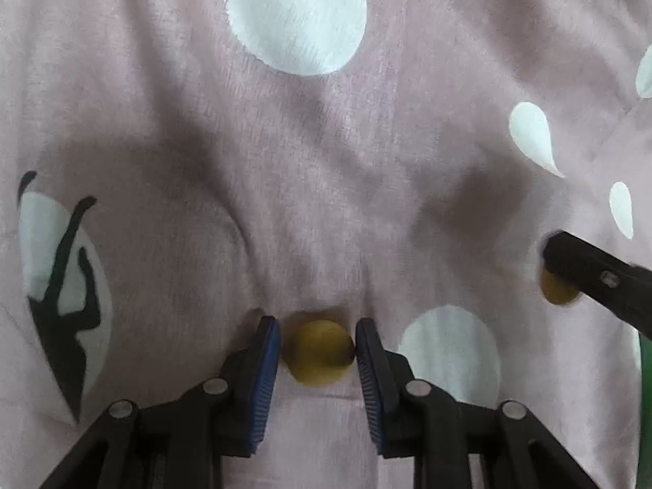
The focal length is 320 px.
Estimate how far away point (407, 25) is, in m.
0.124
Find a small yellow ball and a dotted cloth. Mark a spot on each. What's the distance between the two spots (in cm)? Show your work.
Small yellow ball: pixel (318, 352), depth ≈ 11.5 cm
Dotted cloth: pixel (166, 142), depth ≈ 9.5 cm
Offset in the image plane ≈ 9.1 cm
Depth offset = 11.5 - 9.5 = 2.0 cm
Total distance = √(offset in the image plane² + depth offset²) = √(9.1² + 2.0²) = 9.3 cm
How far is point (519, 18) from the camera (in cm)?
12.8
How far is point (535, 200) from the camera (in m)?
0.166
